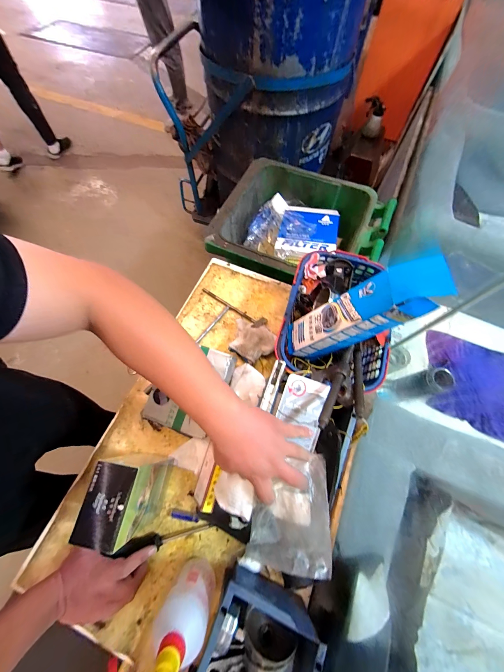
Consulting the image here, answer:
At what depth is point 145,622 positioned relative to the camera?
0.414 m

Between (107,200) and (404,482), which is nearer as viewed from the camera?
(404,482)

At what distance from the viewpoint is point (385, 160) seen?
2102 millimetres

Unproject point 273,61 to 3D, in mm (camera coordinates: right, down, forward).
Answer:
(69, -893, 781)

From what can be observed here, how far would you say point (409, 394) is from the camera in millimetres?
819

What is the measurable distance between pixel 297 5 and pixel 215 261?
739mm

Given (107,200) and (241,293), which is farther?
(107,200)

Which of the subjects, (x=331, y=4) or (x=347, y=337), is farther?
(x=331, y=4)

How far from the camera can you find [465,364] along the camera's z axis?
960 millimetres

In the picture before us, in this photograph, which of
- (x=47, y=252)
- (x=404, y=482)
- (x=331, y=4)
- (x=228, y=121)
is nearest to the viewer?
(x=47, y=252)

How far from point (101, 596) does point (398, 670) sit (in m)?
0.525

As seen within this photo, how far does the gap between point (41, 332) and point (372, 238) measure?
2.917 feet

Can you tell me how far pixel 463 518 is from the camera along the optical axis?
76.8cm

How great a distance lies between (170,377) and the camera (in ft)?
1.017

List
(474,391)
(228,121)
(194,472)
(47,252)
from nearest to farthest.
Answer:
(47,252)
(194,472)
(474,391)
(228,121)

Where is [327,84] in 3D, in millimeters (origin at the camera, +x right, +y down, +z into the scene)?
(277, -921, 878)

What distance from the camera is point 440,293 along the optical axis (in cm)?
30.0

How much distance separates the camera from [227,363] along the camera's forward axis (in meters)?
0.480

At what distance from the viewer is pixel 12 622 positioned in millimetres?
317

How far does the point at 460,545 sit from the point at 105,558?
991 millimetres

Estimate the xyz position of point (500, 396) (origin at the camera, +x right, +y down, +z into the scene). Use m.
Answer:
(0.933, 0.228, 0.903)

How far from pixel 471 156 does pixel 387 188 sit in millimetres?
425

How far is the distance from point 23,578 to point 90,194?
259.9 cm
